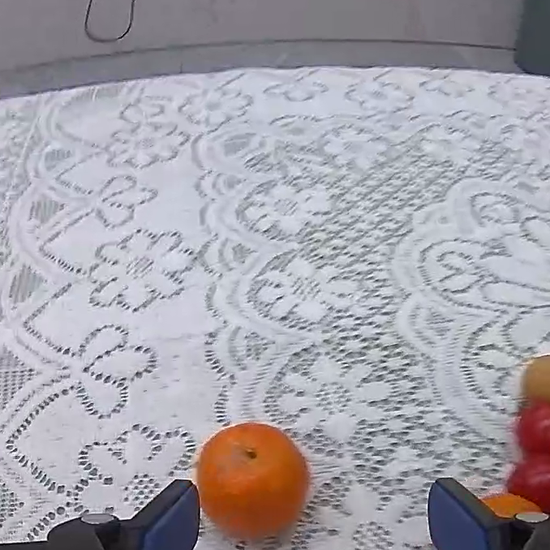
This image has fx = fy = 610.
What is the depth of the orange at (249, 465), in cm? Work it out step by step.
Real size: about 4.4 cm
Edge pixels: (240, 423), (266, 536)
Apparent size = sqrt((266 - 240)^2 + (536 - 423)^2) = 116 px
Distance = focal length * real size / apparent size = 610 * 4.4 / 116 = 23.1 cm
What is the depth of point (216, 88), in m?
0.48
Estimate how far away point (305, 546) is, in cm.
23.2
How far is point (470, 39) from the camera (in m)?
1.61
